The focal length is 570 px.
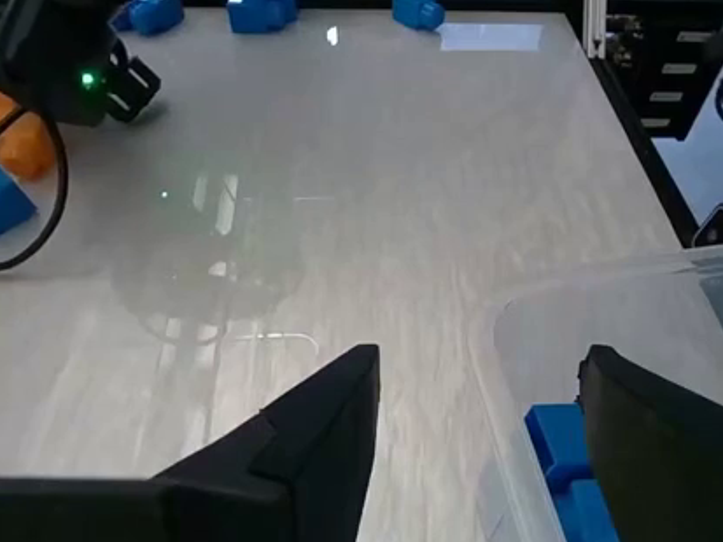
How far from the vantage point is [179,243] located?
1.426ft

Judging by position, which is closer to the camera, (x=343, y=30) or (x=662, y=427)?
(x=662, y=427)

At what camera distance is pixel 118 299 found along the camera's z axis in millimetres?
402

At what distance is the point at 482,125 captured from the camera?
1.720ft

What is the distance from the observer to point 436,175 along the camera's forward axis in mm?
479

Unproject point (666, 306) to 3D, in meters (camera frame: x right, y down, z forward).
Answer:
(0.130, 0.015, 0.231)

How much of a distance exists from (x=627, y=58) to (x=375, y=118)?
1.284 ft

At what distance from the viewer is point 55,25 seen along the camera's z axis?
387 millimetres

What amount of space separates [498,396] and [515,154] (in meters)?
0.36

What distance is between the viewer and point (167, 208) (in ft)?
1.50

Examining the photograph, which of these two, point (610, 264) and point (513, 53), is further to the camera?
point (513, 53)

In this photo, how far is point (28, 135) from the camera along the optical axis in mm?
466

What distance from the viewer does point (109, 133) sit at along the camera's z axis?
0.52m

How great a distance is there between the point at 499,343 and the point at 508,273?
21.6cm

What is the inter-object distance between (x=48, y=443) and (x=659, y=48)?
76.1cm

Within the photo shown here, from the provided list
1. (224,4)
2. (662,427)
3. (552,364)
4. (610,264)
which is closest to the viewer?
(662,427)

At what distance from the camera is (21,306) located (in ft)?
1.31

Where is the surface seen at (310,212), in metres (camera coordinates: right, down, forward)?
(-0.039, -0.046, 0.453)

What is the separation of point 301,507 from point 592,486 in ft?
0.72

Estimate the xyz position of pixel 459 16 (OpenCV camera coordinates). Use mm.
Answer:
(117, -300, 660)

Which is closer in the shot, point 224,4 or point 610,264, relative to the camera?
point 610,264

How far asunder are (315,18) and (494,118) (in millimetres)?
261

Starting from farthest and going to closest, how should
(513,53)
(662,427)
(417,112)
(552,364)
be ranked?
(513,53), (417,112), (552,364), (662,427)
